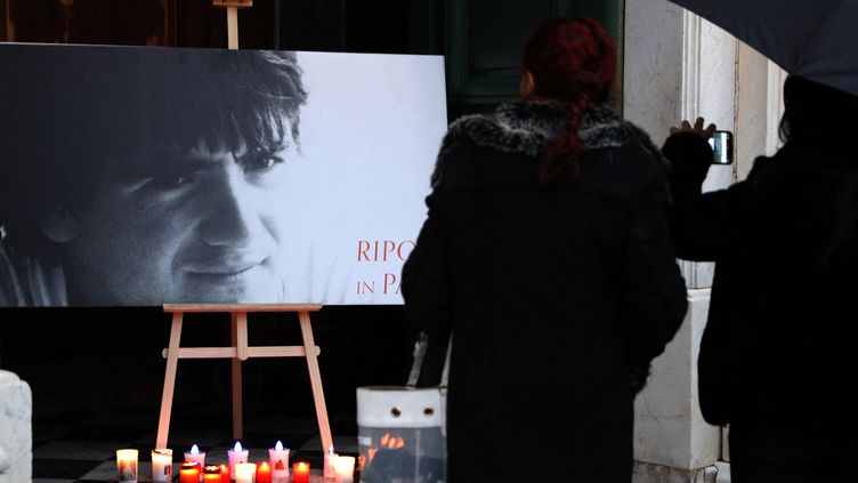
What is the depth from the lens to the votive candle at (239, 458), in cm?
457.4
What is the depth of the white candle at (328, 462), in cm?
470.3
